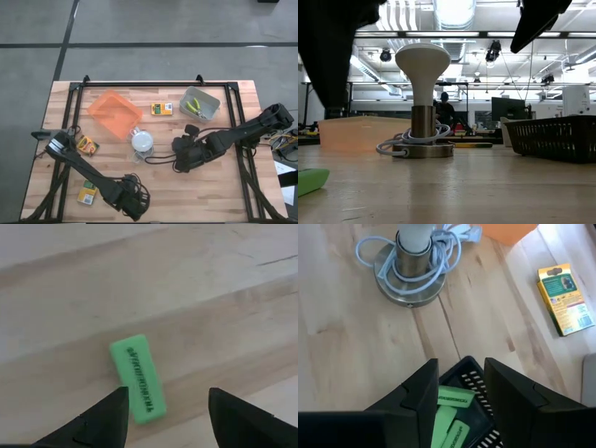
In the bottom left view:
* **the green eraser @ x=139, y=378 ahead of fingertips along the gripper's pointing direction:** 0.033 m.
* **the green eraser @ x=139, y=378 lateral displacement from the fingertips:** 0.015 m left.
